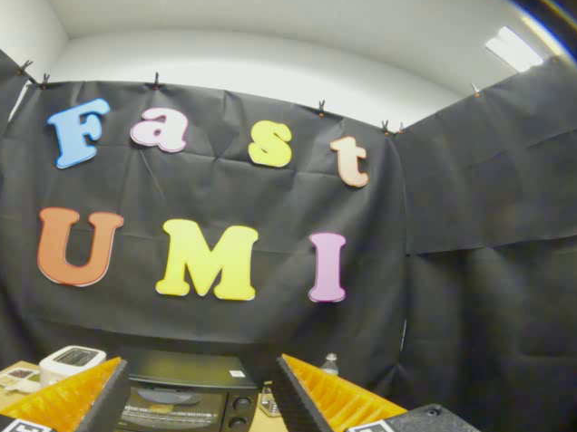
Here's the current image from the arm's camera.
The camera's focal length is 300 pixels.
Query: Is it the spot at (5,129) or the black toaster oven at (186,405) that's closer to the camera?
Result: It's the black toaster oven at (186,405).
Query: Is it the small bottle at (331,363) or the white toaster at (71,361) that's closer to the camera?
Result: It's the white toaster.
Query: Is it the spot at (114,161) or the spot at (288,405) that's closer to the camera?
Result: It's the spot at (288,405).
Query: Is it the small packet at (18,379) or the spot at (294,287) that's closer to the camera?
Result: It's the small packet at (18,379).
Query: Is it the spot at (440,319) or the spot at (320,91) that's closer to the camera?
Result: It's the spot at (440,319).
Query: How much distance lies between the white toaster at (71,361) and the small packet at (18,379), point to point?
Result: Roughly 238 mm in a straight line.
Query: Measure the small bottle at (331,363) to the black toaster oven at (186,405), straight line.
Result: ~444 mm
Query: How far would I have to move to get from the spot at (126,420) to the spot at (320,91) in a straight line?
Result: Roughly 1892 mm in a straight line.
